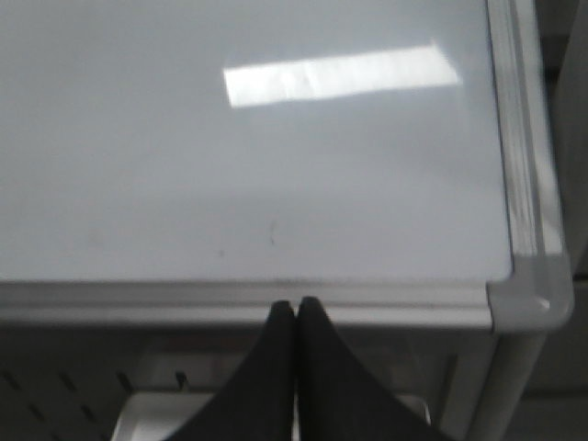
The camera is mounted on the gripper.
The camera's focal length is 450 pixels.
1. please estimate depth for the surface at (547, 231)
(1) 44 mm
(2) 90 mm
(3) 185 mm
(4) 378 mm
3
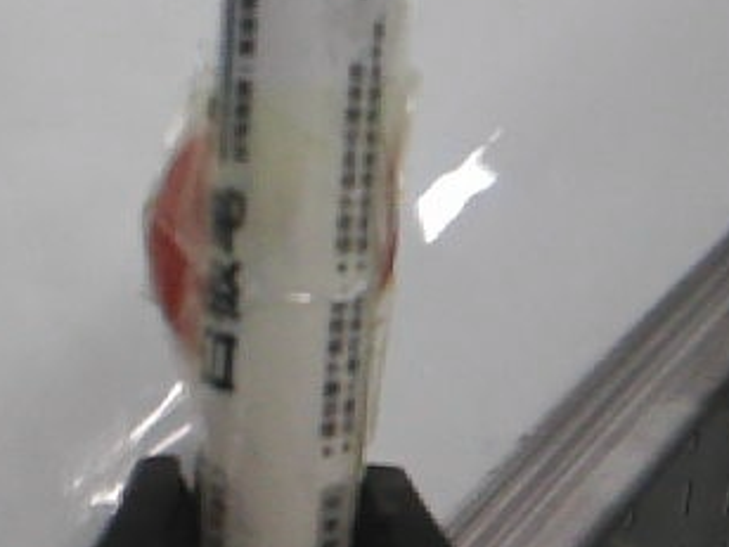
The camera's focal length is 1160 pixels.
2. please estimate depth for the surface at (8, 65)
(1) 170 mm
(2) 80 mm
1
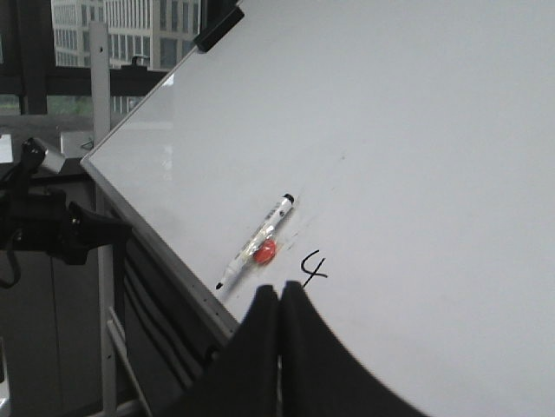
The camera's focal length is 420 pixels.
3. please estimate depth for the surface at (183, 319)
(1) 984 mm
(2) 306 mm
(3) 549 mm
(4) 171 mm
3
